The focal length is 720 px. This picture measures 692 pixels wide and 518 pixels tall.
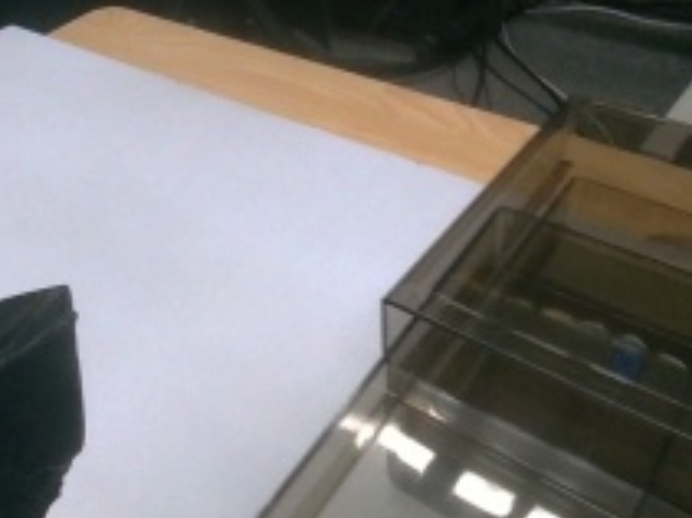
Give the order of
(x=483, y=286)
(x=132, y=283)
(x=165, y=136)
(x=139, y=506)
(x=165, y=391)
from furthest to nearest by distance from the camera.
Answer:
(x=165, y=136), (x=132, y=283), (x=165, y=391), (x=139, y=506), (x=483, y=286)

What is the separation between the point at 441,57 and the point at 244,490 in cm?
160.5

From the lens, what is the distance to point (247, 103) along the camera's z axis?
52.3 centimetres

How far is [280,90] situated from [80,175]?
165mm

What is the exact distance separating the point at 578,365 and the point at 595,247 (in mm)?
124

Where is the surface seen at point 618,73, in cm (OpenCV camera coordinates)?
(63.3, -43.0, 165.6)

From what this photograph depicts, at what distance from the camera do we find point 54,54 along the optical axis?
1.832 feet

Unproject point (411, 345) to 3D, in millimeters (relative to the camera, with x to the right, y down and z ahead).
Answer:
(19, 25, 204)

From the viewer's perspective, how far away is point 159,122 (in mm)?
475

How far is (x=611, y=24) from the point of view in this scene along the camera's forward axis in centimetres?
182.6

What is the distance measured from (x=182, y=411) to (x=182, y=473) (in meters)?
0.031

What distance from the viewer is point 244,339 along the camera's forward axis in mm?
335

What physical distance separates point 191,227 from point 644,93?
145.4 cm

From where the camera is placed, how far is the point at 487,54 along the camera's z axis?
5.733ft

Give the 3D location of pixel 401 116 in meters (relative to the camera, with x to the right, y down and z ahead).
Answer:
(0.039, -0.099, 0.497)

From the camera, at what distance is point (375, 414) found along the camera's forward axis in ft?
0.677

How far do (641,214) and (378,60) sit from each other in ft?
4.906

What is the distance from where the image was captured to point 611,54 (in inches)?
67.79

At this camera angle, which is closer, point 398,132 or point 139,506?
point 139,506

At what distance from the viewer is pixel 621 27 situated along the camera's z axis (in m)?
1.813

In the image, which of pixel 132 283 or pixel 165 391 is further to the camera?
pixel 132 283

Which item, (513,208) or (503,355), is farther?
(513,208)

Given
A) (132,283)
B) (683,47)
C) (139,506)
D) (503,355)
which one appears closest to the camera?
(503,355)
